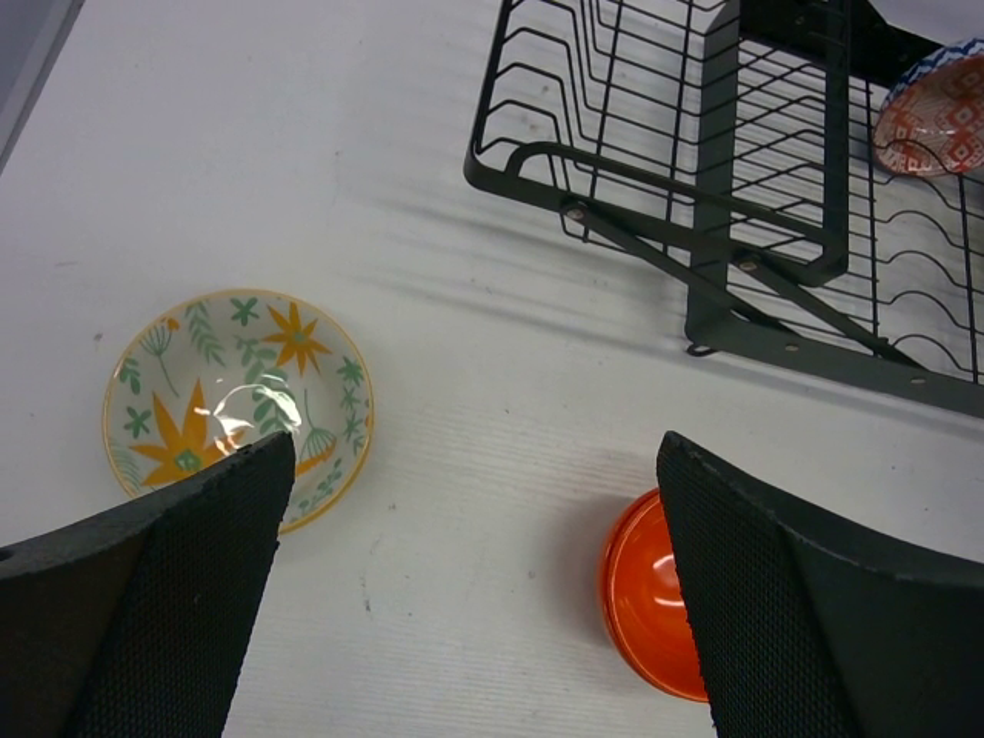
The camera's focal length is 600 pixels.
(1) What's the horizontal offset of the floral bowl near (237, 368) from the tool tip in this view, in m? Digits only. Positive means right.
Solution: -0.135
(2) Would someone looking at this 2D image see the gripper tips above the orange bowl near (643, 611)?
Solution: yes
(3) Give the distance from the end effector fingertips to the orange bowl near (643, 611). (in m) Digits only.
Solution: 0.237
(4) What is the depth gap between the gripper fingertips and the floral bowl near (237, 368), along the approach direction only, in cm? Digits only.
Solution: 14.0
